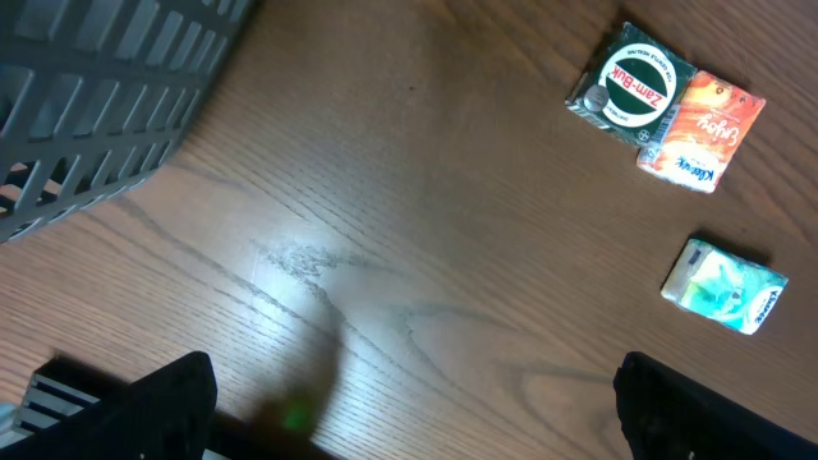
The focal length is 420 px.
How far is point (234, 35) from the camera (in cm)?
27.5
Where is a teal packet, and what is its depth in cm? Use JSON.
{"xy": [720, 286], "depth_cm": 31.8}
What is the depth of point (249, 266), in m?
0.333
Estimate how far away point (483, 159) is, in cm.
32.0
